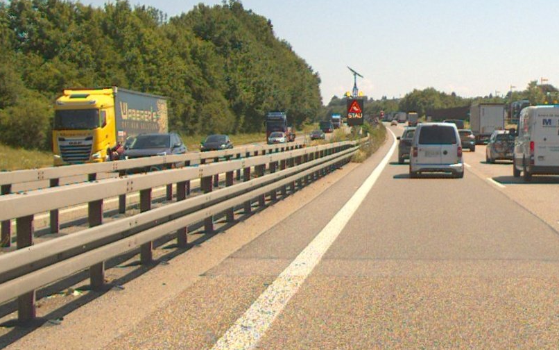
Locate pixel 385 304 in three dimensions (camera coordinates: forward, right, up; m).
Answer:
(10.04, 0.94, -1.11)

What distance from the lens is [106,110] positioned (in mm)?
59201

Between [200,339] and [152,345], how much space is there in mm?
371

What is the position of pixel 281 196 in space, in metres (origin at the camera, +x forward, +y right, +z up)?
(26.72, 0.06, -0.48)

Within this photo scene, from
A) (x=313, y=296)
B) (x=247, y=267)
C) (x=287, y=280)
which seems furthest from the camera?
(x=247, y=267)

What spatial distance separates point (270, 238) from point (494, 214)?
19.5 ft

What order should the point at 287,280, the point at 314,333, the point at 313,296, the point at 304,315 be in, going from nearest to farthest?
1. the point at 314,333
2. the point at 304,315
3. the point at 313,296
4. the point at 287,280

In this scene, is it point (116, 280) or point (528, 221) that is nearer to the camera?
point (116, 280)

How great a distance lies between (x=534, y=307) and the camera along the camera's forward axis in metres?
9.80

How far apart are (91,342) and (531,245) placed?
316 inches

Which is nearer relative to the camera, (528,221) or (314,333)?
(314,333)

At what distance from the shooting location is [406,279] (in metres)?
11.8

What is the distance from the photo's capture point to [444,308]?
975cm

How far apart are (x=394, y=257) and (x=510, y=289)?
3.02 m

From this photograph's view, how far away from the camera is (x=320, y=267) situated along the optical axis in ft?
42.1

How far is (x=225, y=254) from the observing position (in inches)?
564

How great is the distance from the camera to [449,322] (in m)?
9.06

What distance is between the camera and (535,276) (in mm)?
11854

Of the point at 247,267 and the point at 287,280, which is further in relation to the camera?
the point at 247,267

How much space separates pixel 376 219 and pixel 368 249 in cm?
489

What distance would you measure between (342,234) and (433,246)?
2303 mm

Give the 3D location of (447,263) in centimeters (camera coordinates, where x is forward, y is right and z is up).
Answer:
(1314, 198, -100)

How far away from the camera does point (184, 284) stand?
11.5 metres
